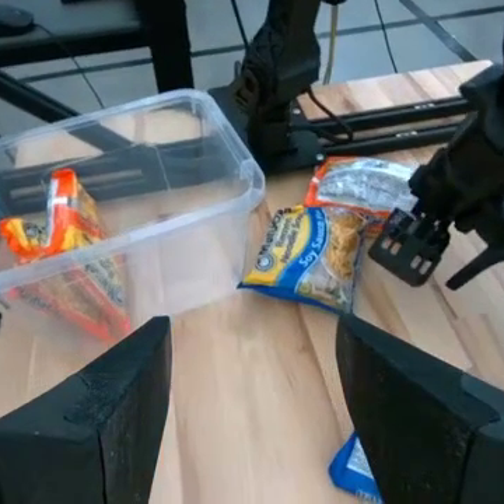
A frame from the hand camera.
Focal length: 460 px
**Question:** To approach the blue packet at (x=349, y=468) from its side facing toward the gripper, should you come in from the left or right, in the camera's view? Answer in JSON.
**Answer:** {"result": "left"}

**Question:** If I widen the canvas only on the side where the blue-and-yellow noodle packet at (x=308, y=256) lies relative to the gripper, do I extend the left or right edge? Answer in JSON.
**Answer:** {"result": "right"}

